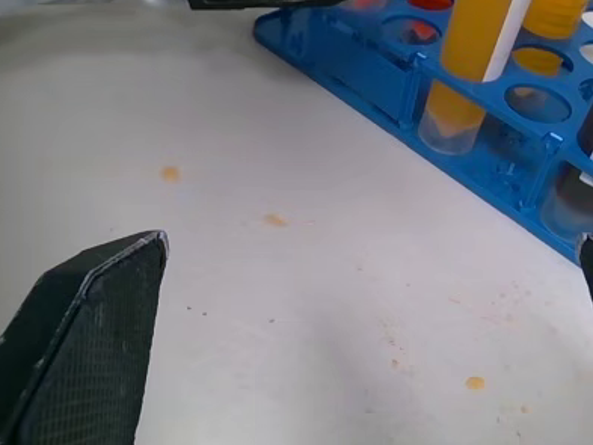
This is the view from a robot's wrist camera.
further back: the spot at pixel <159, 254> or the spot at pixel <246, 68>: spot at pixel <246, 68>
the spot at pixel <88, 47> to the spot at pixel <414, 55> depth separation (cm): 6.8
sensor-to-spot at pixel <24, 121> distance (cm): 28.1
camera proximity the spot at pixel <138, 52> vs the spot at pixel <302, 242>: spot at pixel <302, 242>
direct distance the spot at pixel <138, 52>–the spot at pixel <159, 254> (cm): 25.6
